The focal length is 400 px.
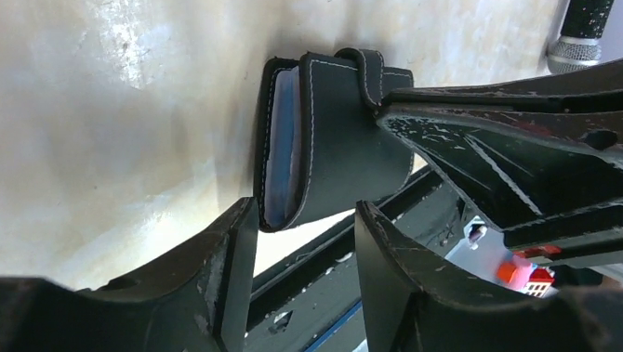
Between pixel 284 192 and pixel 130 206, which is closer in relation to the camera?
pixel 130 206

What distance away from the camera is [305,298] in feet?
0.854

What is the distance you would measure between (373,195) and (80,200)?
13.3 centimetres

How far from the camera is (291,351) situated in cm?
27.4

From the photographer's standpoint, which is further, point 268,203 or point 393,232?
point 268,203

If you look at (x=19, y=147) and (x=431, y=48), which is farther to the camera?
(x=431, y=48)

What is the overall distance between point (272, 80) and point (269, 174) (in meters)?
0.038

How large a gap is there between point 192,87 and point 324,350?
0.781 feet

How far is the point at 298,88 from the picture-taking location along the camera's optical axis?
0.504ft

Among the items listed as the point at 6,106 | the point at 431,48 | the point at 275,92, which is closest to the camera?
the point at 6,106

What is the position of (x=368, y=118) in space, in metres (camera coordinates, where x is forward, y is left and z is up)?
(0.186, -0.026, 0.027)

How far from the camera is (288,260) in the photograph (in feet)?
0.762

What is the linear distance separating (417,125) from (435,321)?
0.414 feet

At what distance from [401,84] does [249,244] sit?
0.132 m

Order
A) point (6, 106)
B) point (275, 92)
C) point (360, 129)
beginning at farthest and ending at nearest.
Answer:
1. point (360, 129)
2. point (275, 92)
3. point (6, 106)

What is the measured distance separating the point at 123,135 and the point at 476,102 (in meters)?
0.133

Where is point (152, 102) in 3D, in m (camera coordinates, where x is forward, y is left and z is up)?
(0.130, 0.052, 0.024)

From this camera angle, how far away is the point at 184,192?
15.5cm

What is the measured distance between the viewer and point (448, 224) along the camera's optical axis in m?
0.413

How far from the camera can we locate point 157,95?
131 millimetres

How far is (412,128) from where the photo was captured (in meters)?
0.172

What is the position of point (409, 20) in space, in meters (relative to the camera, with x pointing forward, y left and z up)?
(0.223, -0.055, 0.088)

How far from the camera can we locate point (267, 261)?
0.215 meters
